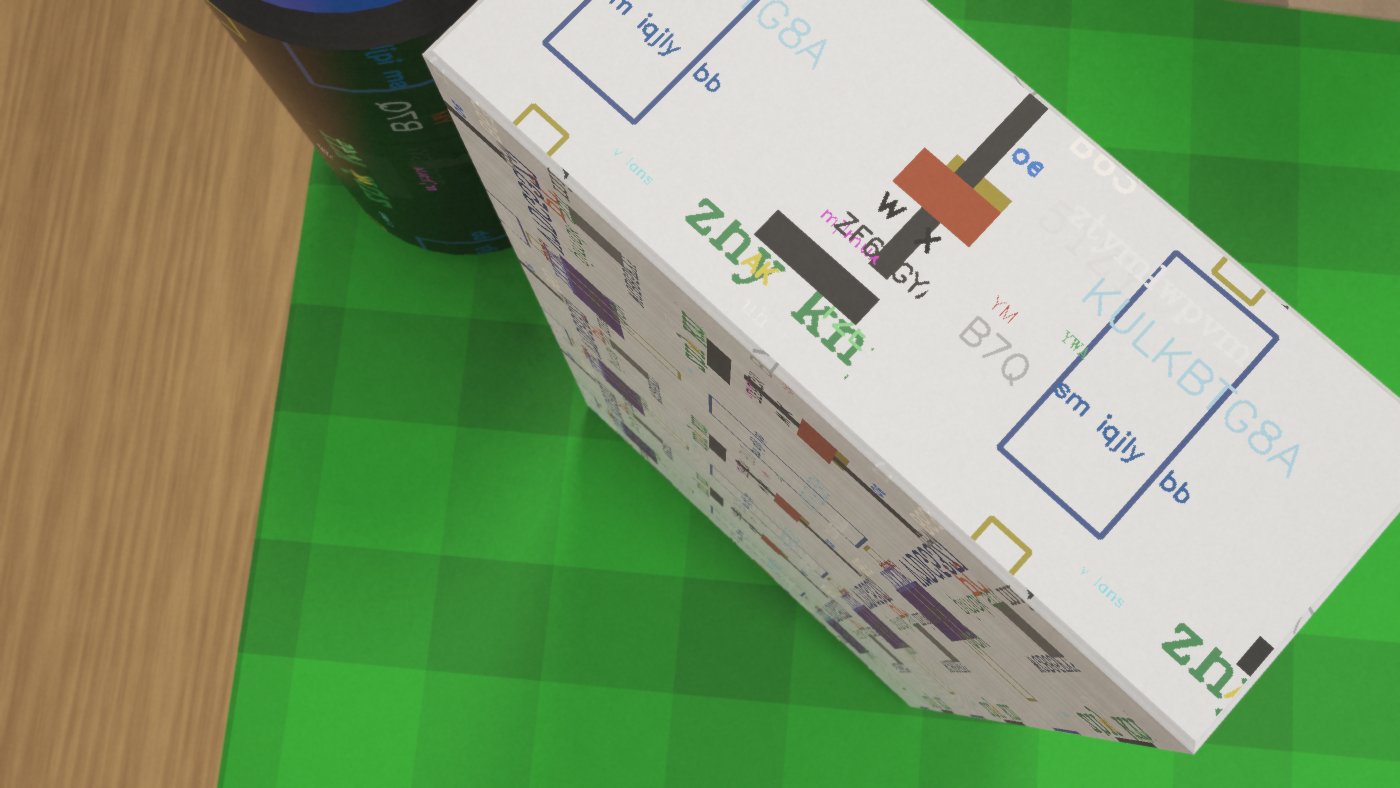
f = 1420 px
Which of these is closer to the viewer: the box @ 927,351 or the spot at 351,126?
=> The box @ 927,351.
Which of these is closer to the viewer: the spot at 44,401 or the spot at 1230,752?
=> The spot at 1230,752.
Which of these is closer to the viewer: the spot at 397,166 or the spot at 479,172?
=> The spot at 479,172.
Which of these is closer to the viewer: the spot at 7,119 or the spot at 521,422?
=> The spot at 521,422.
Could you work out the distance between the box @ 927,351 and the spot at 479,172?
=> 6.2cm.
